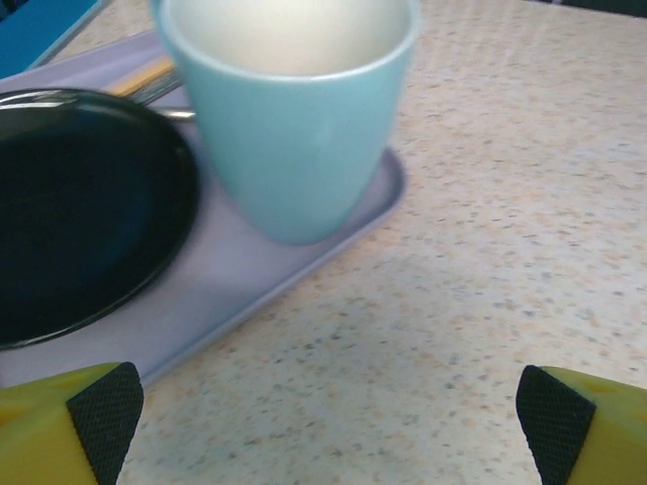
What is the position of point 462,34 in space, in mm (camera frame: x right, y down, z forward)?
(115, -172, 324)

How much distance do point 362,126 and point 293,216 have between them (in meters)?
0.057

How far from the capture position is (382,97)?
4.99 inches

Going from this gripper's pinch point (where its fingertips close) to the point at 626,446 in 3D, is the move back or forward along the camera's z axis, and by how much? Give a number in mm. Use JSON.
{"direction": "back", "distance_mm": 32}

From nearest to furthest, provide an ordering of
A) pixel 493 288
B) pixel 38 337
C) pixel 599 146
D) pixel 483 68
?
pixel 38 337 < pixel 493 288 < pixel 599 146 < pixel 483 68

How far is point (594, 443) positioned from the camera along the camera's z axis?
0.222 feet

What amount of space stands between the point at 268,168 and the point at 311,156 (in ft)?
0.058

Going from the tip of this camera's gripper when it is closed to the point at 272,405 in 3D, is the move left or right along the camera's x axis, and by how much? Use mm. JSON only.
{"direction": "left", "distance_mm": 22}

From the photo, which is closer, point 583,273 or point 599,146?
point 583,273

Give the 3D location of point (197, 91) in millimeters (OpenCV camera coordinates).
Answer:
(-40, -47, 123)

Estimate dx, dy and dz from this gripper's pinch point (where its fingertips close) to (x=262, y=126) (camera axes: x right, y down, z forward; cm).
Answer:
(-2.1, -7.1, 3.2)

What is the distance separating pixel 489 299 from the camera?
0.192 meters

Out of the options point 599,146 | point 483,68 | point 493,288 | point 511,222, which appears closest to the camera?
point 493,288

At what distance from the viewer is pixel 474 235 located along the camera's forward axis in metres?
0.212

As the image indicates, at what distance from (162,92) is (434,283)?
21.2 cm

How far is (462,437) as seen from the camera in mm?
158

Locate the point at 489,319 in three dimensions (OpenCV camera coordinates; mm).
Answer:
(79, 37, 186)

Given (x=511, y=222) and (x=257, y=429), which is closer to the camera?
(x=257, y=429)

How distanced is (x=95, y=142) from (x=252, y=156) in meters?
0.115

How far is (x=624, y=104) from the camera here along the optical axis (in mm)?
282

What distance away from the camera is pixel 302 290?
0.190 m

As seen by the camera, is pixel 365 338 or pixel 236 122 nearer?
pixel 236 122

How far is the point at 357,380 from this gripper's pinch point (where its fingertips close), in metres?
0.080

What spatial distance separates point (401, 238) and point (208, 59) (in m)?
0.132

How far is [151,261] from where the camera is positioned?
0.175 m

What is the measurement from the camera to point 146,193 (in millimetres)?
191

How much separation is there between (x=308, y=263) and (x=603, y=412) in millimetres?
139
